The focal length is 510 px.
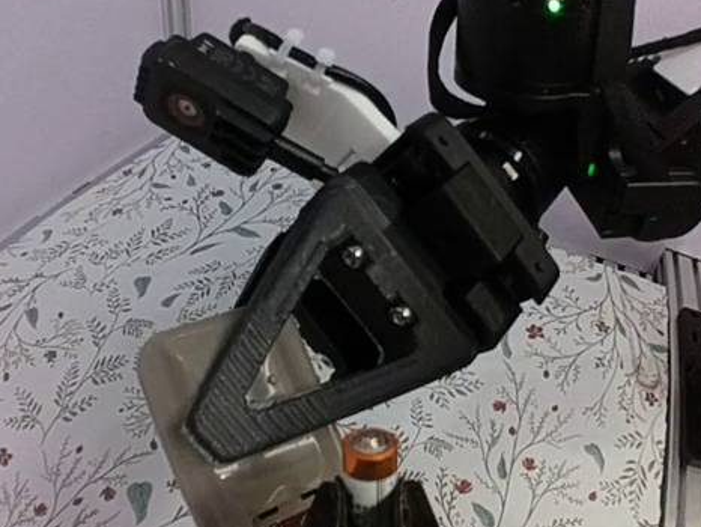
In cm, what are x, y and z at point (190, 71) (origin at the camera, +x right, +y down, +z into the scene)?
(-5.1, -5.9, 14.8)

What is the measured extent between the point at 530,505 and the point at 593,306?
0.240 m

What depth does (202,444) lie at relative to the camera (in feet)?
0.385

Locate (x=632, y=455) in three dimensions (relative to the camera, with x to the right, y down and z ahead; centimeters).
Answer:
(22.9, 16.0, 35.7)

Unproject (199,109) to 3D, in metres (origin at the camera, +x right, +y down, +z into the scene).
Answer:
(-0.050, -0.050, 0.159)

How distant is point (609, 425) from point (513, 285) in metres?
0.317

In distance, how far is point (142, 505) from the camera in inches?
12.44

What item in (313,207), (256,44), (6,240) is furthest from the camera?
(6,240)

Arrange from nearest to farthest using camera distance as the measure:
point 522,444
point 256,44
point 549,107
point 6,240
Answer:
1. point 256,44
2. point 549,107
3. point 522,444
4. point 6,240

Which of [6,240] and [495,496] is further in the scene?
[6,240]

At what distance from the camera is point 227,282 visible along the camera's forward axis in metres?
0.494

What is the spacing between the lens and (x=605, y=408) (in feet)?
1.294

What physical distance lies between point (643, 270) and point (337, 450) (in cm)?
57.8

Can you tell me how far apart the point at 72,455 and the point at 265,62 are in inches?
13.07

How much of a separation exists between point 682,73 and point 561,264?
36.3 centimetres

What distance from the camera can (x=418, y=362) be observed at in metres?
0.139

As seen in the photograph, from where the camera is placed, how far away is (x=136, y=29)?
24.86 inches

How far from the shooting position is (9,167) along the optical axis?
518mm

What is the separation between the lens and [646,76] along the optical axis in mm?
214

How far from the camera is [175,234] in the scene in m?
0.548

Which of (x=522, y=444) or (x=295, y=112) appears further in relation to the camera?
(x=522, y=444)

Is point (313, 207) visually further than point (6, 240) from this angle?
No

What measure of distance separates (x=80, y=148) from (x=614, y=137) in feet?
2.108
